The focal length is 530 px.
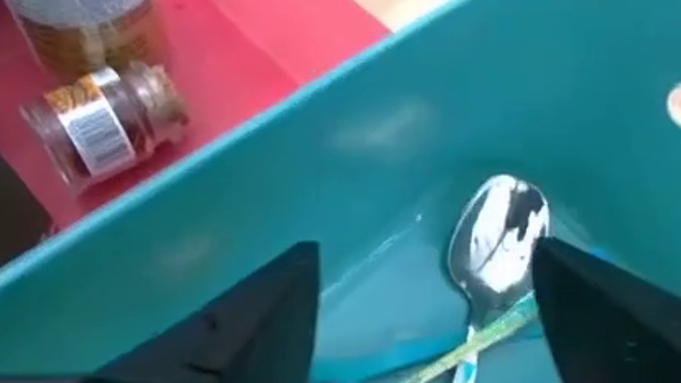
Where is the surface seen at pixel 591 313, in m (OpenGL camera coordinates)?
(0.039, -0.019, -0.081)

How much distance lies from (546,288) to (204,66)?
0.232 m

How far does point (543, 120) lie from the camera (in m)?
0.226

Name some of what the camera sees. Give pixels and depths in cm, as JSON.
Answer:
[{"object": "bin", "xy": [583, 27], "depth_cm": 18.7}, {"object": "silver spoon", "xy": [499, 232], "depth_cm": 22.4}]

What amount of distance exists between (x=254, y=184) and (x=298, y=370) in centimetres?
5.9

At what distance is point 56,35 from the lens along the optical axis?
0.714ft

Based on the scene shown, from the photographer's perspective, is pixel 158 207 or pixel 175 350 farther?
pixel 158 207

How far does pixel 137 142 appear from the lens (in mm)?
225

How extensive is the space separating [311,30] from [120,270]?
0.165 meters

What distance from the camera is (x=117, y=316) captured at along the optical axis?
0.440 ft

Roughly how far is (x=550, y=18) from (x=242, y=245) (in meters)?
0.133

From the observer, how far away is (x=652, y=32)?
179 mm

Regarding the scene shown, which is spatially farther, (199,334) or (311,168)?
(311,168)

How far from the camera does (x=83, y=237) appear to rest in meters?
0.107

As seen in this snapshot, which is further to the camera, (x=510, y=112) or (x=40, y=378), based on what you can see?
(x=510, y=112)

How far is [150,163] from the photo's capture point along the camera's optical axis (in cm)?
25.2

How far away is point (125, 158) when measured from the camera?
225 millimetres

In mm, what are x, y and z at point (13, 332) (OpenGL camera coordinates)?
(-65, -28, -111)
